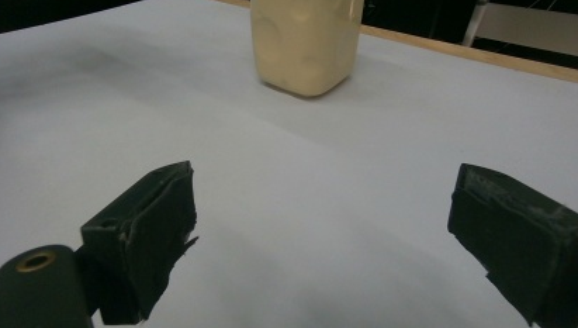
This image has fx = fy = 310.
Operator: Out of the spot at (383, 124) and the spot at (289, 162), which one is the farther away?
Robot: The spot at (383, 124).
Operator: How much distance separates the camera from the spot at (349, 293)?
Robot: Approximately 154 mm.
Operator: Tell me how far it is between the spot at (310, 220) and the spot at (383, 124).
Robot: Approximately 121 mm.
